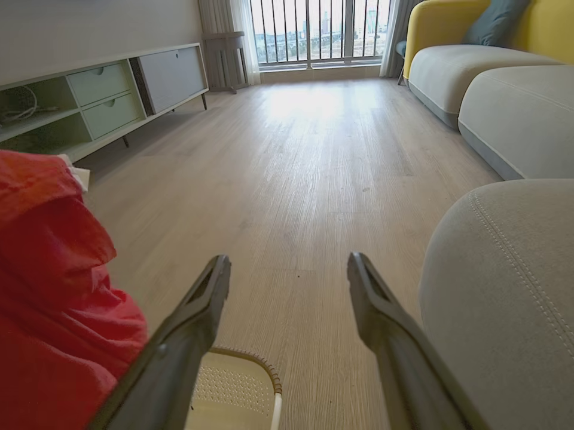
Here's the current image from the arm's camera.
Operator: Can you see the low cabinet? True or false?
Robot: True.
